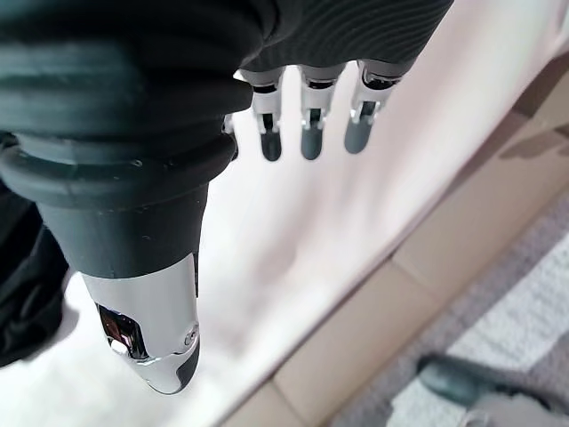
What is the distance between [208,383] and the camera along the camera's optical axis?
0.315 m

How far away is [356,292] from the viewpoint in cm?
33.1

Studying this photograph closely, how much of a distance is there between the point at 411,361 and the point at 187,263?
1.859 ft

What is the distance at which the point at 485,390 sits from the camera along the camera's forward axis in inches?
17.89

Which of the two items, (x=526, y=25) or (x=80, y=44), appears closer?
(x=80, y=44)

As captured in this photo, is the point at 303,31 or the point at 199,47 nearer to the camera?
the point at 199,47

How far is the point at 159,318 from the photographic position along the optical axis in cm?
6.4

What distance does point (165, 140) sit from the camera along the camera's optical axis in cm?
5.0

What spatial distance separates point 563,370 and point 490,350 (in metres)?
0.097

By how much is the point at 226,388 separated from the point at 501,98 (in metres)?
0.419

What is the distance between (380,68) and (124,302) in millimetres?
123

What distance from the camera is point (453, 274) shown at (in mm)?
318

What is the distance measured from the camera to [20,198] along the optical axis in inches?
11.16

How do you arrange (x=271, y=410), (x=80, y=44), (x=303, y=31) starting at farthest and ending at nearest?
(x=271, y=410) > (x=303, y=31) > (x=80, y=44)

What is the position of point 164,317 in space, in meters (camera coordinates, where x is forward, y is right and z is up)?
(0.065, -0.025, -0.021)

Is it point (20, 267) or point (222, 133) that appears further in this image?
point (20, 267)

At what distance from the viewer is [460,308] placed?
50.7 cm

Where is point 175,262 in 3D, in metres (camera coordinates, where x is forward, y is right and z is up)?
(0.061, -0.021, -0.008)

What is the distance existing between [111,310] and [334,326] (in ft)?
1.008

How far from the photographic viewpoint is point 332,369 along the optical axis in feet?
1.082

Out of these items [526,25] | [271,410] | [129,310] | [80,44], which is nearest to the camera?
[80,44]

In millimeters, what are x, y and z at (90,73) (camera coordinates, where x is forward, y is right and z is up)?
(39, -25, 21)

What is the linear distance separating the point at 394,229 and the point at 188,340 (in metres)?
0.289
